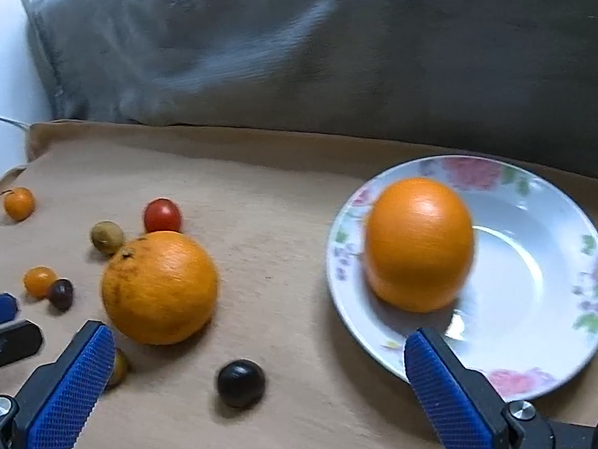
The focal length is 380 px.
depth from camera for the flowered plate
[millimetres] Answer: 191 mm
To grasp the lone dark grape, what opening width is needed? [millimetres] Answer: 26 mm
